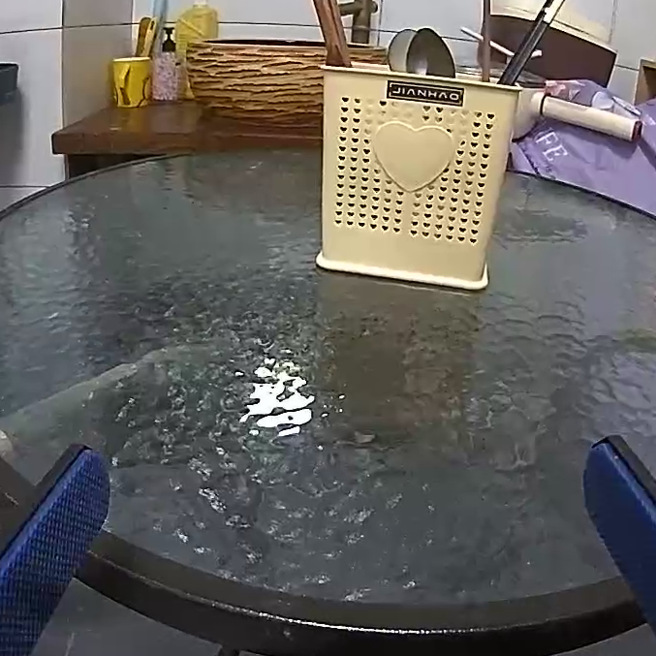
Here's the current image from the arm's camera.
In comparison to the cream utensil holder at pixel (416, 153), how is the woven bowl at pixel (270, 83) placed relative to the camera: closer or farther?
farther
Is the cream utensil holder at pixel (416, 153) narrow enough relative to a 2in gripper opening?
No.
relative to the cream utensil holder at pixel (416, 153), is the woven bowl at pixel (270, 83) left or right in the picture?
left
